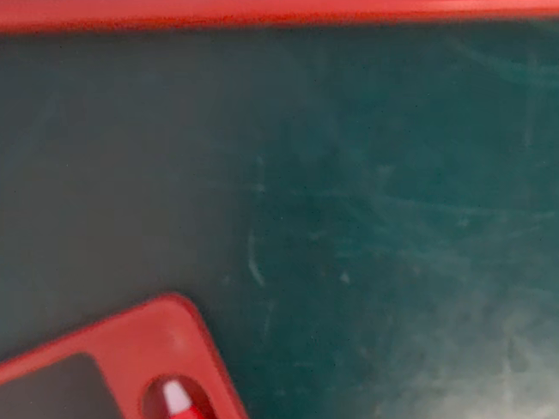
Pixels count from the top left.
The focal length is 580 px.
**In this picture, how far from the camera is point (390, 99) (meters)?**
Point (390, 99) sits about 0.078 m away.

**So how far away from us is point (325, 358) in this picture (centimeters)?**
The camera is 8.1 cm from point (325, 358).

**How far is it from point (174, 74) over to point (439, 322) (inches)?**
roughly 1.8 in

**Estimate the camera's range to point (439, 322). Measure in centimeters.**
8.0 cm or so.

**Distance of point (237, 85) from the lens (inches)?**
Roughly 3.1 in.

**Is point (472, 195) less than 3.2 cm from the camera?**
No.

